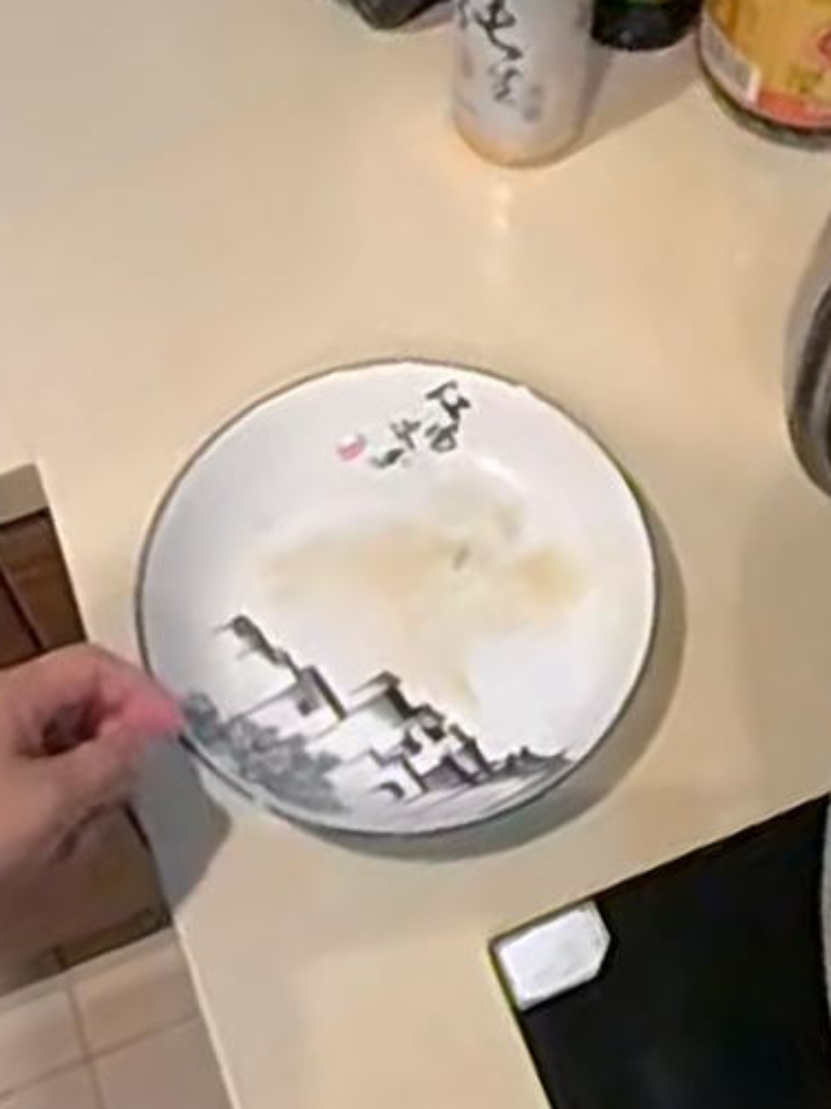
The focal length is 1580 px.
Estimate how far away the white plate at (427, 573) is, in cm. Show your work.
Opposite edges: (134, 599), (658, 599)
True size: about 21.2 cm
Size in pixels = 658 - 134 = 524 px
Depth = focal length * true size / size in pixels = 1580 * 21.2 / 524 = 63.9 cm
